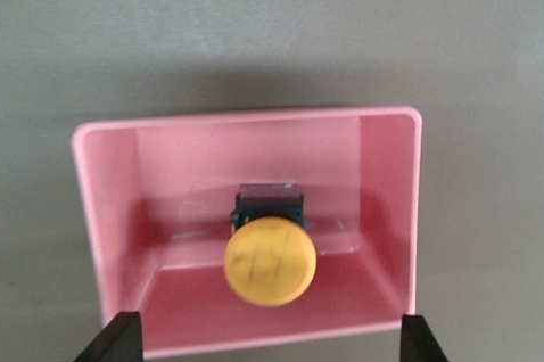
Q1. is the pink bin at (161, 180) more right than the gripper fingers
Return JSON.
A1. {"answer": false}

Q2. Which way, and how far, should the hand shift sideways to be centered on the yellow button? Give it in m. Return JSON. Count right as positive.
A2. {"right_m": -0.003}

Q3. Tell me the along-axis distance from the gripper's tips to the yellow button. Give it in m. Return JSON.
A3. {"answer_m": 0.023}

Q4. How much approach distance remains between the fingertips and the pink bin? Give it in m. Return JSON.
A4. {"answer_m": 0.092}

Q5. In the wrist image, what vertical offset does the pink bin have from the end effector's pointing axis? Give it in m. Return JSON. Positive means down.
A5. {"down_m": -0.041}

